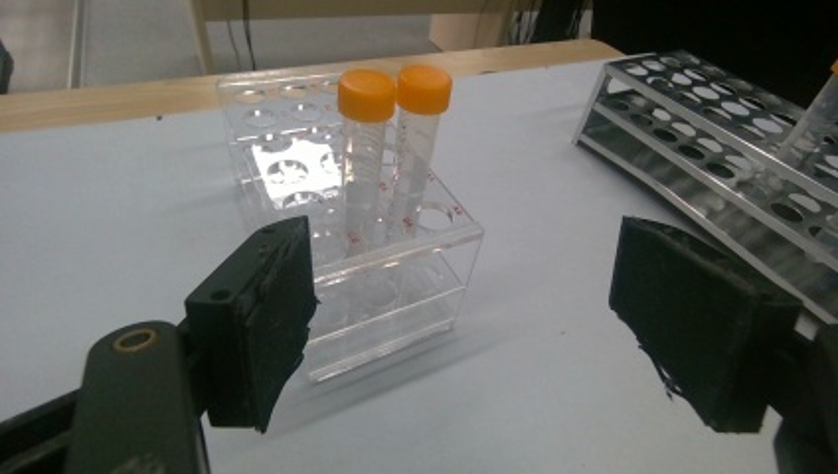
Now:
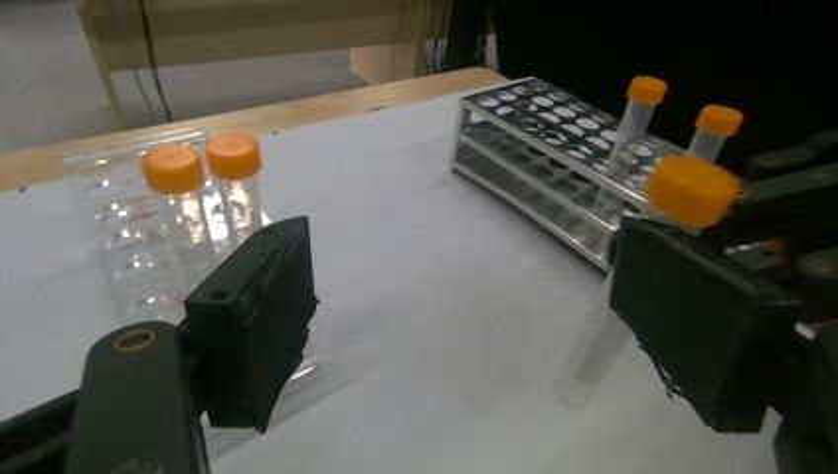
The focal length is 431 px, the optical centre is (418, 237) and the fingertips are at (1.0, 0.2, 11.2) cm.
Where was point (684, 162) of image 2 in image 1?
out of view
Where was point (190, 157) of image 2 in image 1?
[384, 83]
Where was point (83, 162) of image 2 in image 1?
[237, 91]
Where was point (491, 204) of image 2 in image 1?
[621, 182]
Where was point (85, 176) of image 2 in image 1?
[240, 104]
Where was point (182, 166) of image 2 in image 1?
[380, 93]
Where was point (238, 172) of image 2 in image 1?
[428, 107]
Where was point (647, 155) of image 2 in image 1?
[829, 143]
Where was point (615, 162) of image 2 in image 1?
[793, 148]
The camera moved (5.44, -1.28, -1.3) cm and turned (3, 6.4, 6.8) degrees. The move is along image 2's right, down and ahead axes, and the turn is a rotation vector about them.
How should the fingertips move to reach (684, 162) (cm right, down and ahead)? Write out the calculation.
Same point in image 1: out of view, so can't triangulate
Estimated depth ≈ 12.1 cm
Right of the camera = (x - centre x) * depth / focal length = (684 - 418) * 12.1 / 431 = 7.5 cm
Down from the camera = (y - centre y) * depth / focal length = (162 - 237) * 12.1 / 431 = -2.1 cm
Offset = (right, down, depth) - fingertips = (7.5, -2.1, 12.1) - (1.0, 0.2, 11.2) = (6.5, -2.3, 0.9) cm
Between the fingers? no
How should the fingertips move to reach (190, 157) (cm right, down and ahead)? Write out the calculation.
Same point in image 1: (384, 83)
Lens distortion: small
With the camera's turn undone = (384, 83) rotated by (-3, -6.4, -6.8) degrees = (319, 113)
Shift in x = 319 - 190 = 129 px
Pixels from centre = 319 - 418 = -99 px
Depth = (focal length * move right - pixels from centre * move ahead) / shift = (431 * 5.44 - (-99) * (-1.3)) / 129 = (2344.64 - 128.7) / 129 = 2215.94 / 129 = 17.2 cm
Right of the camera = (x - centre x) * depth / focal length = (190 - 418) * 17.2 / 431 = -9.1 cm
Down from the camera = (y - centre y) * depth / focal length = (157 - 237) * 17.2 / 431 = -3.2 cm
Offset = (right, down, depth) - fingertips = (-9.1, -3.2, 17.2) - (1.0, 0.2, 11.2) = (-10.1, -3.4, 6.0) cm
Between the fingers? no
